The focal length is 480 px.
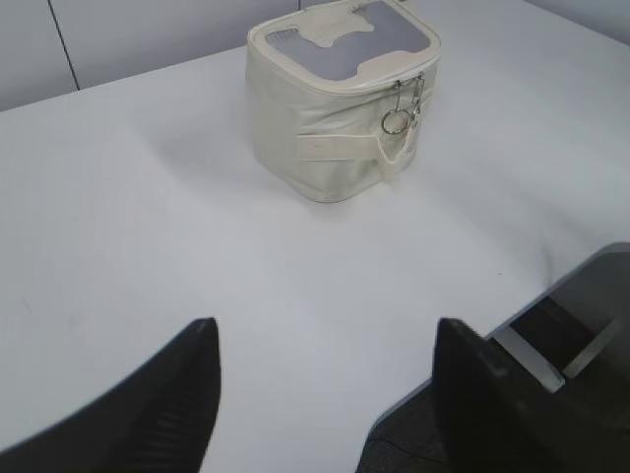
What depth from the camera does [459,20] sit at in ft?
2.74

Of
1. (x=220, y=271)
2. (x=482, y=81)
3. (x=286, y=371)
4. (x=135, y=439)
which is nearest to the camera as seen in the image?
(x=135, y=439)

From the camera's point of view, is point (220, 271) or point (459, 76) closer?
point (220, 271)

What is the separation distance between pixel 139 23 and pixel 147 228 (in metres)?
0.37

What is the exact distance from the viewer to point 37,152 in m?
0.56

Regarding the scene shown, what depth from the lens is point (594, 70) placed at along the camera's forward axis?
0.73 m

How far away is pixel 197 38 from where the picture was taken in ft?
2.50

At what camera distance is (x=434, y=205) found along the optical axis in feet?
1.70

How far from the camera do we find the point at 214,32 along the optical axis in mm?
772

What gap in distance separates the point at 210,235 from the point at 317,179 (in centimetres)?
12.2

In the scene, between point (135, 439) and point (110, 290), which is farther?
point (110, 290)

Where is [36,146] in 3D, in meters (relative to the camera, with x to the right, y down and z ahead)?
(-0.320, -0.085, 0.563)

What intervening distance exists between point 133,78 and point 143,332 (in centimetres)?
41.1

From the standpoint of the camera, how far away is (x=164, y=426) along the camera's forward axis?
8.3 centimetres

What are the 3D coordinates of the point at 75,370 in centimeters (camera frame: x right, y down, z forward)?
(-18.4, 11.5, 37.6)

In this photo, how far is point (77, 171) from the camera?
53.6cm

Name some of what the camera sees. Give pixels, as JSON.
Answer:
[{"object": "ring pulls", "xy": [399, 117]}]

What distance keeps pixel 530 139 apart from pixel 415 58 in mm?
233
